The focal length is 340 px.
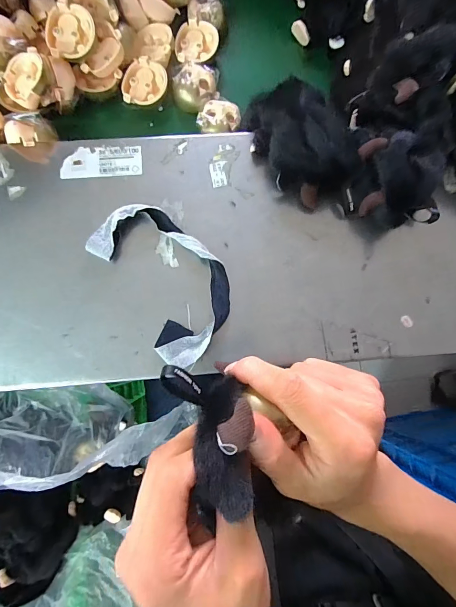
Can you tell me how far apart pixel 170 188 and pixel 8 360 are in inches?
8.64

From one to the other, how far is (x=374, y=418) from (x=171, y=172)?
0.928ft

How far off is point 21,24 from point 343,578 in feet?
2.127

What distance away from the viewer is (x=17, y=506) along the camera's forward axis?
397 mm

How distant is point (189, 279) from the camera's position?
327mm

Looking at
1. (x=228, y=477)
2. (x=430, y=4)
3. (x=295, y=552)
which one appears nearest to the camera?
(x=228, y=477)

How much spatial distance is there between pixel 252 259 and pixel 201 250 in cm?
5.0

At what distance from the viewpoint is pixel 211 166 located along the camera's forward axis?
13.56 inches

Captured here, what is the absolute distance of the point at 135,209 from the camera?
32.1 cm

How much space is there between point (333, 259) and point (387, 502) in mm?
205

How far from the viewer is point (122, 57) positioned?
14.05 inches

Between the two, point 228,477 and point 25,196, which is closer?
point 228,477

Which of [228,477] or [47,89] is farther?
[47,89]

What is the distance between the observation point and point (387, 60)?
0.317m

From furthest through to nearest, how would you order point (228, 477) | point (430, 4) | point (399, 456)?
point (399, 456) > point (430, 4) > point (228, 477)

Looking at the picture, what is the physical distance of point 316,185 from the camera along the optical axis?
0.321 metres

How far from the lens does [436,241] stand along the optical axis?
13.38 inches

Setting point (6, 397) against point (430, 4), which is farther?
point (6, 397)

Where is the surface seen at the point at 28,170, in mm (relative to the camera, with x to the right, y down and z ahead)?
(-198, -132, 341)

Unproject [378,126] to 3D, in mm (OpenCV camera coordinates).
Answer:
(147, -172, 333)

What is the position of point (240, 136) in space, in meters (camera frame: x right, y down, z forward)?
(0.013, -0.169, 0.348)

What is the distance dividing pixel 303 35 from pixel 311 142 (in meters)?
0.176

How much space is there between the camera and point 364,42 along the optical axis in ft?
1.153
